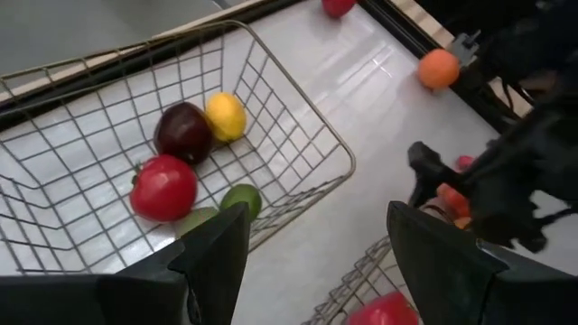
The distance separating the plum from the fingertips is 25.3 cm.
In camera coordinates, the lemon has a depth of 36.5 cm.
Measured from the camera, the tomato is 28.4 cm away.
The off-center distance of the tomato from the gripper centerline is 13.4 cm to the left.
